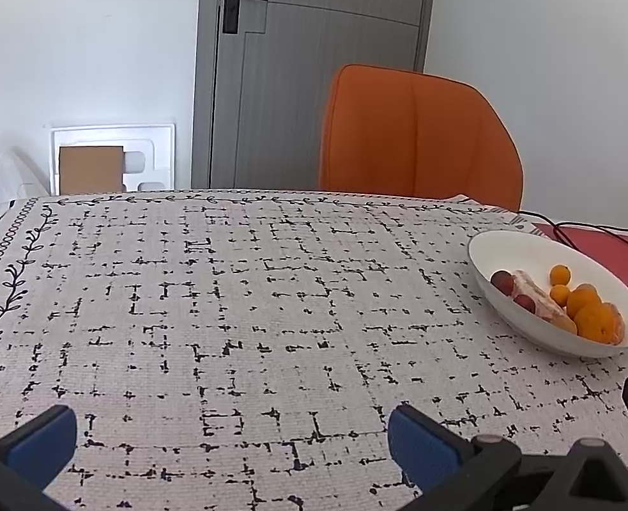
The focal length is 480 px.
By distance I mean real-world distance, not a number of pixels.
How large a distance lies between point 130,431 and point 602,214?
1.167 metres

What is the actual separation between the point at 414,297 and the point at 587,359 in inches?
6.95

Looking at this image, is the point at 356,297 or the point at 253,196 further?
the point at 253,196

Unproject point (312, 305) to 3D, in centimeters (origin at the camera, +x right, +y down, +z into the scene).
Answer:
(-0.1, 3.9, 37.6)

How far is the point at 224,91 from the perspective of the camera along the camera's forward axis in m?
1.643

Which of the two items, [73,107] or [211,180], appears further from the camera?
[211,180]

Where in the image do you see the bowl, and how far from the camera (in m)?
[521, 254], 0.494 m

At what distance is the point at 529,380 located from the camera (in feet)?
1.106

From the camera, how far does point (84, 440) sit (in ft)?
0.734

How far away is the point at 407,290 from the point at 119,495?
0.299 metres

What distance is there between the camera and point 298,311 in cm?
36.6

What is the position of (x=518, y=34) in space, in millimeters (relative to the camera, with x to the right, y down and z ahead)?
(650, -678, 1258)

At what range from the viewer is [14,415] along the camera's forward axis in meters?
0.226

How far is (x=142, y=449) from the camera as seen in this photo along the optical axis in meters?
0.230

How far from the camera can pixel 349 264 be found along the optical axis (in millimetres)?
449

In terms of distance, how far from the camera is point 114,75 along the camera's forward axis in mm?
1509

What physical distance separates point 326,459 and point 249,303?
147 mm

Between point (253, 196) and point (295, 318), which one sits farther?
point (253, 196)
